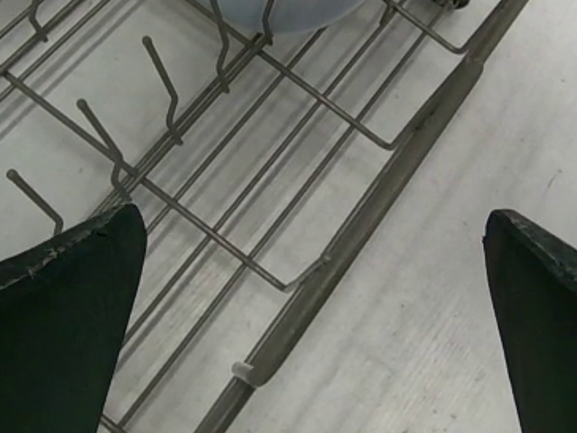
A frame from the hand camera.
Turning the picture 90 degrees anticlockwise into portrait, which half would hold the dish rack at (34, 81), the bottom or top? -> bottom
Sliding the dish rack at (34, 81) straight sideways out of the frame, which way is the shorter trip, right or left? -> left
